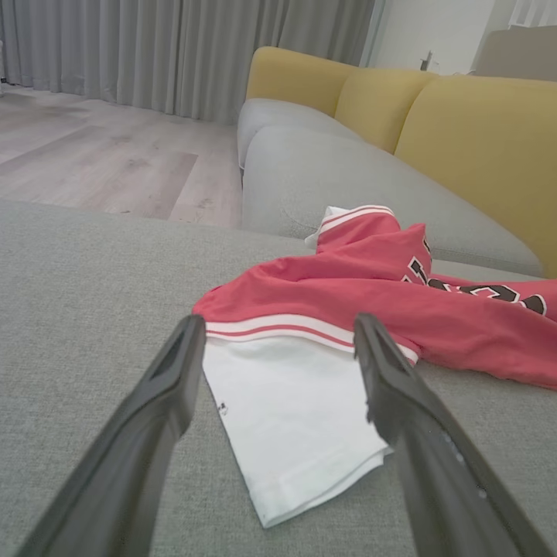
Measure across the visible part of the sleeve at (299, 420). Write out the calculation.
Physical size ≈ 10.1 cm
Opposite edges: (269, 337), (329, 500)
Apparent size = √((329 - 269)² + (500 - 337)²) = 174 px
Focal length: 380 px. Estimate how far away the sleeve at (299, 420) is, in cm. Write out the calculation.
Depth = focal length × physical size / apparent size = 380 × 10.1 / 174 = 22.1 cm
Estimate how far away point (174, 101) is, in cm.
333.5
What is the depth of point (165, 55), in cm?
314.2
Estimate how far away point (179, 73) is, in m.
3.23
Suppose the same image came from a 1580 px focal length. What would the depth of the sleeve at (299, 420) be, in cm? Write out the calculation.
Depth = focal length × physical size / apparent size = 1580 × 10.1 / 174 = 91.7 cm
